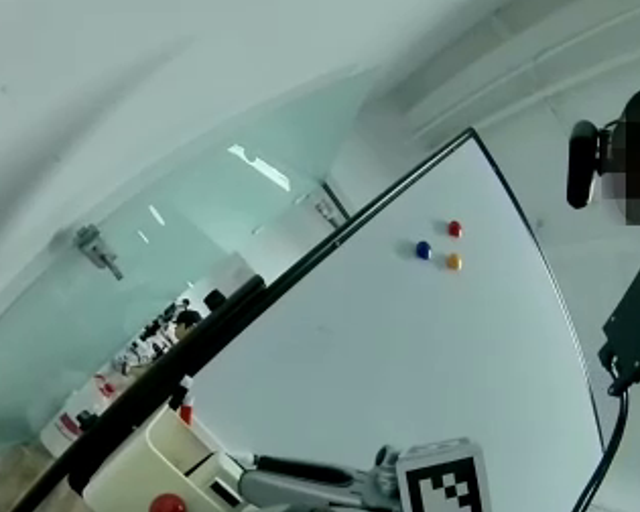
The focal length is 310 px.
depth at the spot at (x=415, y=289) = 0.457 m
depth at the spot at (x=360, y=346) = 0.394 m
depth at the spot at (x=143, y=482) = 0.171 m
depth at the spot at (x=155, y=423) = 0.216 m
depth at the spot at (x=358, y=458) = 0.346 m
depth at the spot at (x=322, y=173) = 2.099 m
